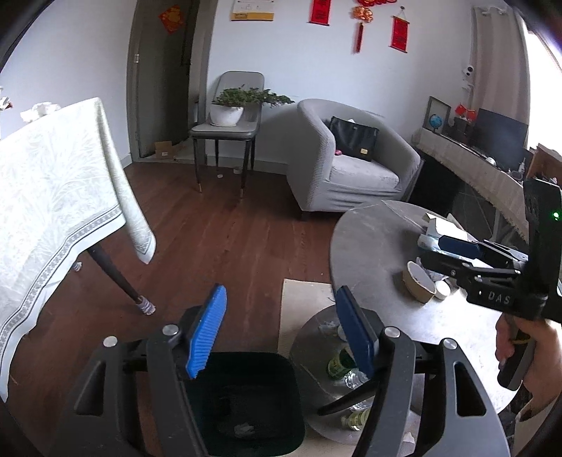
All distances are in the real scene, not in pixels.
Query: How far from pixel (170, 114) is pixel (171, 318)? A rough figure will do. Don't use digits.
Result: Two thousand two hundred thirty-nine millimetres
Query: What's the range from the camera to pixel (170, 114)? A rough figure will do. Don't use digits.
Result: One thousand nine hundred thirty-seven millimetres
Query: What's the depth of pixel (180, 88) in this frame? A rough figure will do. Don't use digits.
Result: One thousand eight hundred seventy-nine millimetres
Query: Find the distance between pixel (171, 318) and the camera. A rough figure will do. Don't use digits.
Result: Six hundred sixty-eight millimetres
